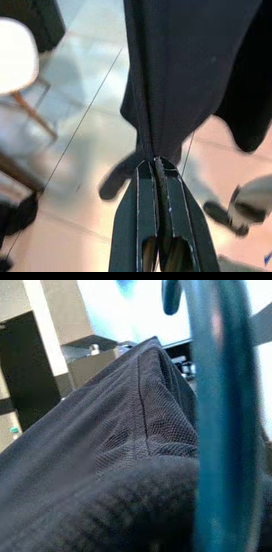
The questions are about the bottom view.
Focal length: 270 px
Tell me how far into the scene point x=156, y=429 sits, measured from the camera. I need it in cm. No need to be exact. I'd say 10 centimeters.
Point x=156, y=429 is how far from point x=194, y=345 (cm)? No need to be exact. 4 centimeters or so.
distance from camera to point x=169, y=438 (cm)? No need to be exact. Depth: 9 centimeters.
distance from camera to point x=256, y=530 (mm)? The depth is 60 millimeters.
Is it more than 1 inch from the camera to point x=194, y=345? Yes
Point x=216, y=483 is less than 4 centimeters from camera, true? No
